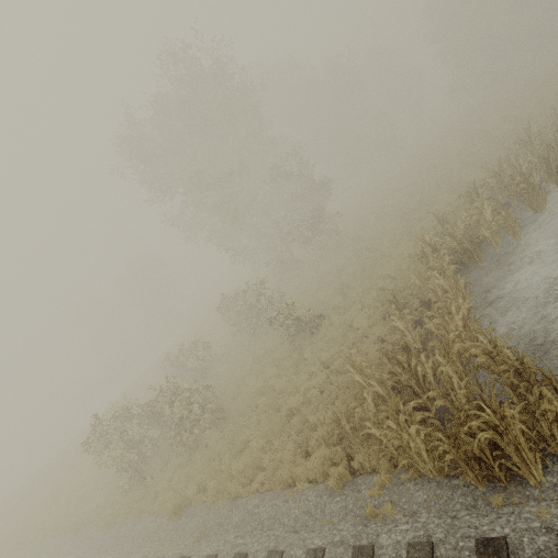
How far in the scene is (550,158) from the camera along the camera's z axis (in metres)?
12.5

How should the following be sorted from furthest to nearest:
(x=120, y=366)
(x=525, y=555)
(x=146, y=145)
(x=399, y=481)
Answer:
1. (x=120, y=366)
2. (x=146, y=145)
3. (x=399, y=481)
4. (x=525, y=555)

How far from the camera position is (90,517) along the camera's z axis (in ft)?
48.8

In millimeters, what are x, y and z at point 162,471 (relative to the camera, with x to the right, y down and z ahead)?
(-4887, 8129, 14420)

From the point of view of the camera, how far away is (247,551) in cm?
717

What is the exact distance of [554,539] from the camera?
404 cm

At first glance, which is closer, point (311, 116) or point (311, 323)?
point (311, 323)

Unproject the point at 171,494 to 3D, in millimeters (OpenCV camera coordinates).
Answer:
(-3654, 7425, 11696)

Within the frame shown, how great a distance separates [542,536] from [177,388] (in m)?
13.7

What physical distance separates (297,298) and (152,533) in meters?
14.6

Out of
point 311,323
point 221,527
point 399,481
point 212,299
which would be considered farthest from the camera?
point 212,299

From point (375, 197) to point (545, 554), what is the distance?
31.2m

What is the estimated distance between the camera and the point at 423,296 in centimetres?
1224

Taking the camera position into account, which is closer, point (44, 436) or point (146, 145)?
point (146, 145)

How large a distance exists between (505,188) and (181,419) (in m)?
15.9

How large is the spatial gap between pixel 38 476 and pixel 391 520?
3340 cm

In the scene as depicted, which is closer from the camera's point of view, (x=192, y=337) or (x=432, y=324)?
(x=432, y=324)

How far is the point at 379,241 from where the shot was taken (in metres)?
20.7
